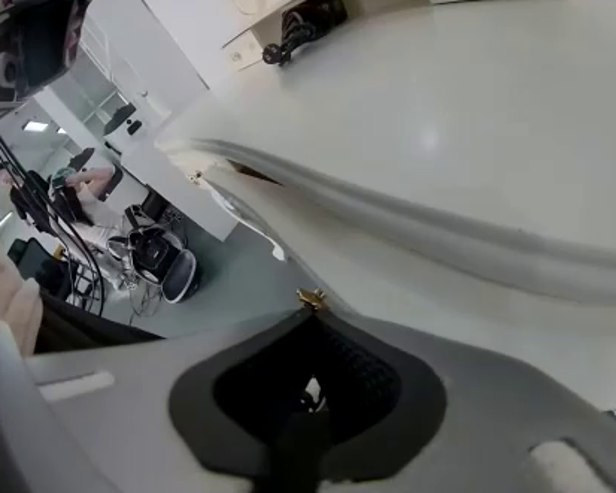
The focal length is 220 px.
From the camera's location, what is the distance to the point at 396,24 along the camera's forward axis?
16.7 centimetres

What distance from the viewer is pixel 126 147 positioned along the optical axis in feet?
5.62

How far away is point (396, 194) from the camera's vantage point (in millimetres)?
71

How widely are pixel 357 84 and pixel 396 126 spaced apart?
6.6 cm

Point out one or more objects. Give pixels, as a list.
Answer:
- small gold knob (312, 301)

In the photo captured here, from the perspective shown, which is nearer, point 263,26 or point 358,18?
point 358,18

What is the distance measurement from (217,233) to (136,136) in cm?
152.4

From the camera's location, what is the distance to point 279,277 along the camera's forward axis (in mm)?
1079

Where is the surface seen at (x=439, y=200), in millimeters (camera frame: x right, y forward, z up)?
(40, 61, 13)

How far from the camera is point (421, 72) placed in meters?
0.10

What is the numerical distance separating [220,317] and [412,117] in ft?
4.10

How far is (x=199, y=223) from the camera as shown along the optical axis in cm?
123.2

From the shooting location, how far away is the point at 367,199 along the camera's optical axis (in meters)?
0.08

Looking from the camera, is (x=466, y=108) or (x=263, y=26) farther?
(x=263, y=26)

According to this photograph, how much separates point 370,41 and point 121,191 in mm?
2491

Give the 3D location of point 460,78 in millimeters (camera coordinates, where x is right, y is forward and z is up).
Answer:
(79, 80, 82)

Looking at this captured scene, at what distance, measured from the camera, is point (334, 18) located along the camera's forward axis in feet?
0.89

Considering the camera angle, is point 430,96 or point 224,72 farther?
point 224,72
